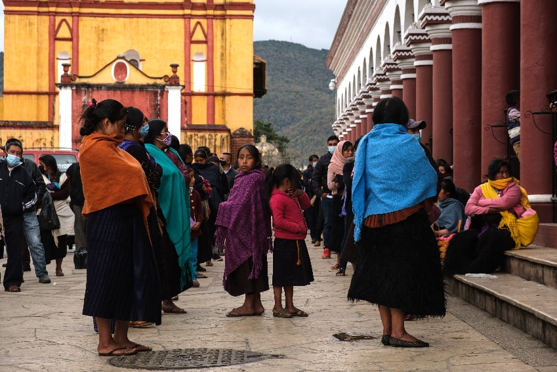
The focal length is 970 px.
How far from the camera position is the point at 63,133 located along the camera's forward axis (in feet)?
140

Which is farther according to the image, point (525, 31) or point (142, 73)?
point (142, 73)

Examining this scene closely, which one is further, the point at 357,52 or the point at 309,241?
the point at 357,52

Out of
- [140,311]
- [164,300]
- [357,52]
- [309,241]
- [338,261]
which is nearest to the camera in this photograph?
[140,311]

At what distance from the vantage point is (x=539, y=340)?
6.93 metres

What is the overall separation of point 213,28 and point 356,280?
1632 inches

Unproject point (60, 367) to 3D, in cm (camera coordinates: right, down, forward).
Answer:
(-138, 114, 611)

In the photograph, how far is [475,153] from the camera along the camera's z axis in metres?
15.8

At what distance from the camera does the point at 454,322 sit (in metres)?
8.03

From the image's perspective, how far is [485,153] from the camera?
14.1m

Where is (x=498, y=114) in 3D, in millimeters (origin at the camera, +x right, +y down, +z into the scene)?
(3123, -1013, 13758)

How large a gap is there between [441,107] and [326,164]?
5303mm

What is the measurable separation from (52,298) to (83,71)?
126ft

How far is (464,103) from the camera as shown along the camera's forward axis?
626 inches

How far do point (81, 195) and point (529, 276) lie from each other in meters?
7.00

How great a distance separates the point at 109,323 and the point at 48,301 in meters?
3.47

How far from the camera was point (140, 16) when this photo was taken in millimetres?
47500

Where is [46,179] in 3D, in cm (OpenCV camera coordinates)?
(-357, -10, 1491)

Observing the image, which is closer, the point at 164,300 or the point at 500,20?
the point at 164,300

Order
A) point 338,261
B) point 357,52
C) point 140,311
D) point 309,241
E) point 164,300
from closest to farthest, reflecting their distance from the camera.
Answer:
point 140,311
point 164,300
point 338,261
point 309,241
point 357,52

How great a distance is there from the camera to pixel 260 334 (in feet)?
24.5

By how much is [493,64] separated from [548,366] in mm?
8178

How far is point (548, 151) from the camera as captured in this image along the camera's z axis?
454 inches
